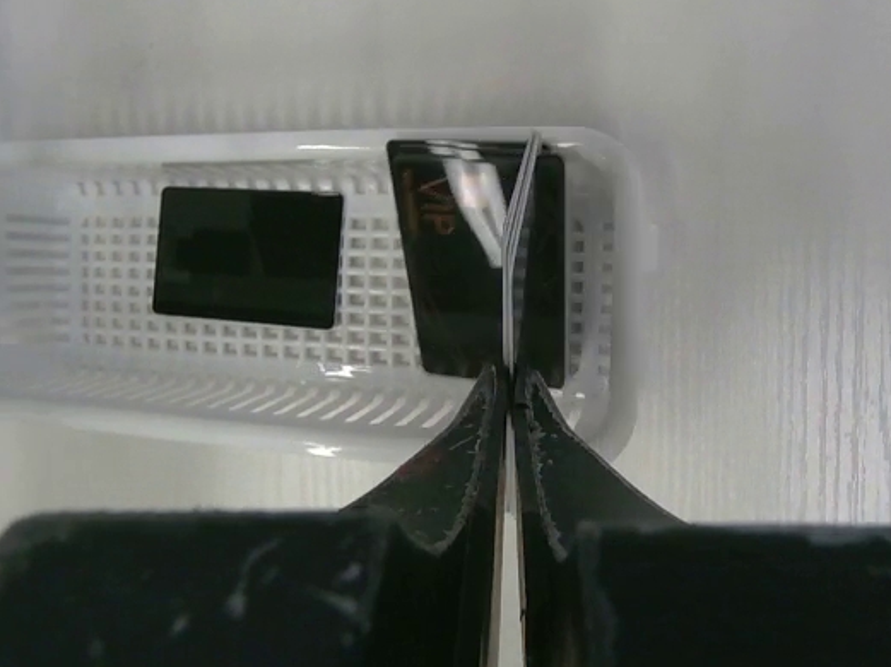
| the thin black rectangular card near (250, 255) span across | 5.3cm |
